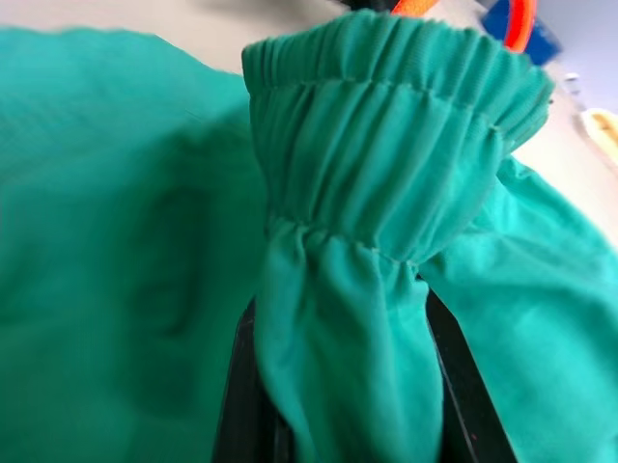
- Tell which is farther away: the point at x=340, y=82 or the point at x=122, y=60.
= point at x=122, y=60
- Depth check: is the point at x=411, y=142 in front of the point at x=162, y=61 from the camera's point of view? (yes/no)
= yes
- Now determine: the point at x=93, y=177 or the point at x=433, y=96, which is farther from the camera?
= point at x=93, y=177
- Can you measure the point at x=433, y=96 to the point at x=162, y=61 in centimeters? Leave out the unit.
= 14.7
- Is the separation between the point at x=357, y=272 and the camera under 3 cm? (yes/no)
= no
- Estimate the real-world distance between the point at x=357, y=272 and the point at x=122, y=60. Use centimeters. Leave out the unit.
= 15.3
